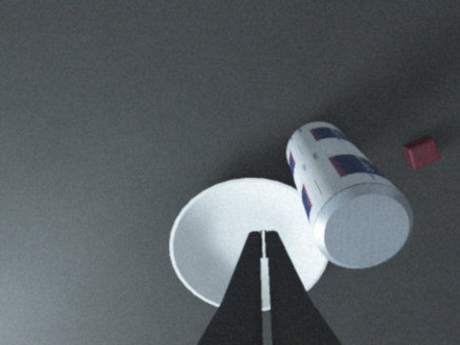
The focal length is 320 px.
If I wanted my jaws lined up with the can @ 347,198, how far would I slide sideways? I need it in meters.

Something like 0.042 meters right.

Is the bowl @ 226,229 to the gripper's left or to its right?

Going by the photo, left.

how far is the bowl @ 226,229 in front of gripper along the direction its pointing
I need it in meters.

The bowl @ 226,229 is 0.137 meters ahead.

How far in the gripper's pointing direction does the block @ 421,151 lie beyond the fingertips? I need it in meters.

0.133 meters more.

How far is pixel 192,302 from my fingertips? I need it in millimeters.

Something like 243 millimeters.

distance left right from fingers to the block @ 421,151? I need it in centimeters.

Close to 14.1 centimeters right.

